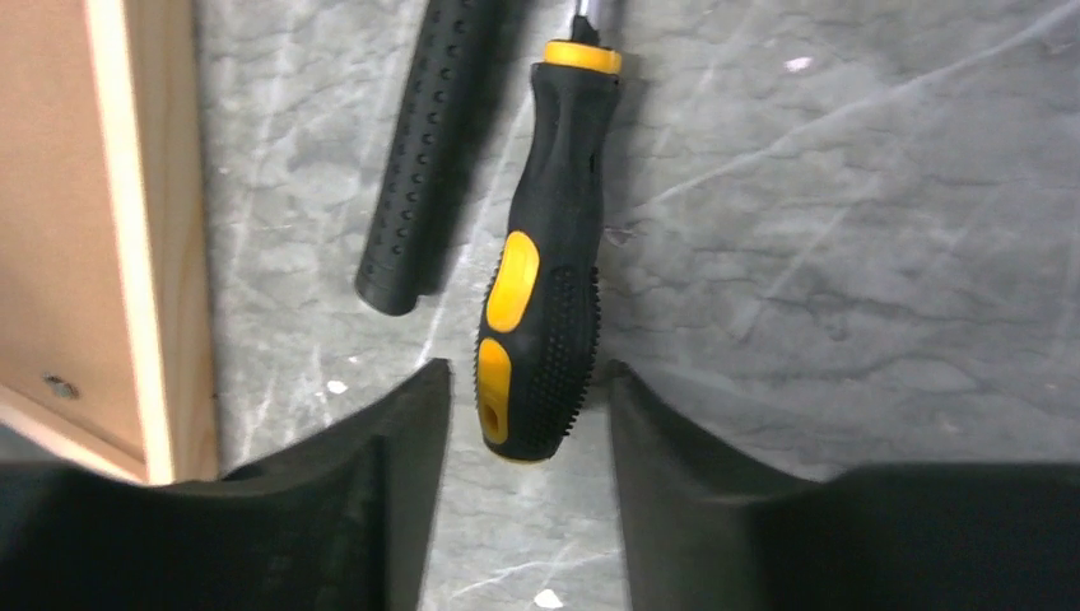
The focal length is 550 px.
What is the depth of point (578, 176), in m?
0.122
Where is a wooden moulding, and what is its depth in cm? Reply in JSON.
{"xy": [140, 50], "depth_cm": 15.6}
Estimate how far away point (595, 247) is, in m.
0.129
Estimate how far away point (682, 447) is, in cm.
8.6
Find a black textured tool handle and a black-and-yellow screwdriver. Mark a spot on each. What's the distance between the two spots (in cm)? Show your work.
Black textured tool handle: pixel (459, 31), depth ≈ 12.3 cm
Black-and-yellow screwdriver: pixel (541, 304), depth ≈ 12.6 cm
Difference across the image ≈ 6.4 cm
Depth difference = 12.6 - 12.3 = 0.3 cm
Total distance = sqrt(difference across the image^2 + depth difference^2) = sqrt(6.4^2 + 0.3^2) = 6.4 cm
